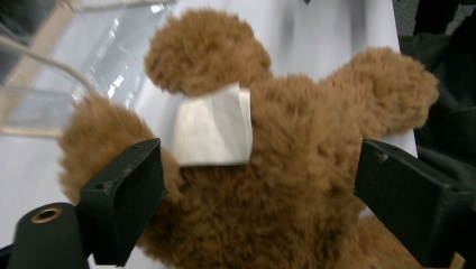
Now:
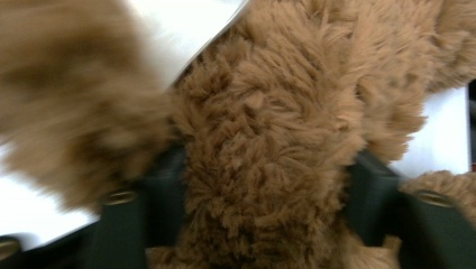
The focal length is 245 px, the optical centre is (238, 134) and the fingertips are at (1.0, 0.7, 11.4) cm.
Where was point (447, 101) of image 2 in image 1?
[407, 139]
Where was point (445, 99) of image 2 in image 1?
[405, 137]
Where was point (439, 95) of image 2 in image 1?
[400, 135]
